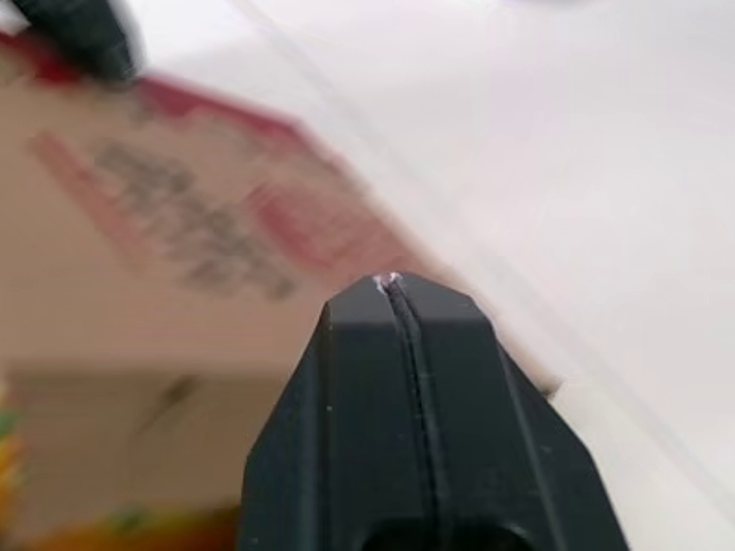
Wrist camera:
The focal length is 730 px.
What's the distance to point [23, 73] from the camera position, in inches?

8.9 inches

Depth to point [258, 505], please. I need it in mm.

62 millimeters

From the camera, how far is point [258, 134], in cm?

29.5 centimeters

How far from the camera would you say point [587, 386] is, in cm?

31.1 centimeters

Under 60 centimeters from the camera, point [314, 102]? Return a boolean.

true

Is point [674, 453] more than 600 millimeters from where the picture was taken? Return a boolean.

false

